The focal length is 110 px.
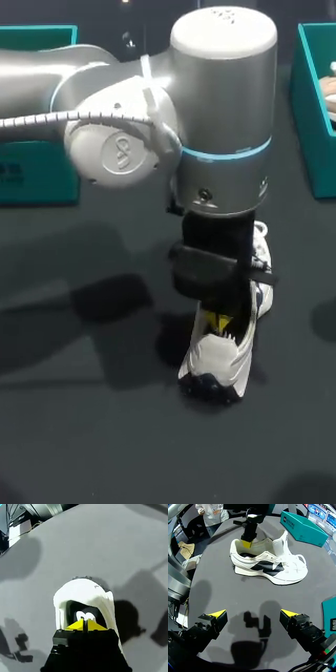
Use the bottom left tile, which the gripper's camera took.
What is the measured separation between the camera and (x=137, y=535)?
214 millimetres

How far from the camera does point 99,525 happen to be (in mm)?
235

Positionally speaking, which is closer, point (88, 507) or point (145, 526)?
point (145, 526)

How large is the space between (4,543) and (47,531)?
1236 millimetres

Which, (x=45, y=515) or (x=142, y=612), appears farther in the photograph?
(x=45, y=515)

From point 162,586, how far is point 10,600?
38.9cm

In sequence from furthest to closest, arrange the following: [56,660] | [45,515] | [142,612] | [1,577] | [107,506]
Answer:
[45,515] > [1,577] > [107,506] > [142,612] > [56,660]

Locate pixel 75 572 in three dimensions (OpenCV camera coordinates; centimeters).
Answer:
(-1.8, -3.4, 22.7)

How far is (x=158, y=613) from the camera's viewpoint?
0.597 feet

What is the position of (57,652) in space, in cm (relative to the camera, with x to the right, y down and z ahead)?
(-2.1, 4.9, 6.8)

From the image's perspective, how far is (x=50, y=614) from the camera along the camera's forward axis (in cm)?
22.3

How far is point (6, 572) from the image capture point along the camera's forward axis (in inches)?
10.55

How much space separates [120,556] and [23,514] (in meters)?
0.837

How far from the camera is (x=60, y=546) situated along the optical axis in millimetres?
244

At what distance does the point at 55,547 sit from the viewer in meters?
0.246

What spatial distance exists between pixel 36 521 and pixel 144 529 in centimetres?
70.2

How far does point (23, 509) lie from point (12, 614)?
873mm

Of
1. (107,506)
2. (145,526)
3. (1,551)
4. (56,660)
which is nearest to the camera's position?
(56,660)

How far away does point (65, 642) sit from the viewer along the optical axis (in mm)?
75

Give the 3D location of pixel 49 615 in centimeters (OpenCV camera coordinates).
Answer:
(-7.7, 6.2, 22.3)

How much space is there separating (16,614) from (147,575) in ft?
1.116

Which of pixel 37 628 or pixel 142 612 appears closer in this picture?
pixel 142 612

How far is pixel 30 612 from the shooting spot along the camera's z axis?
0.232m
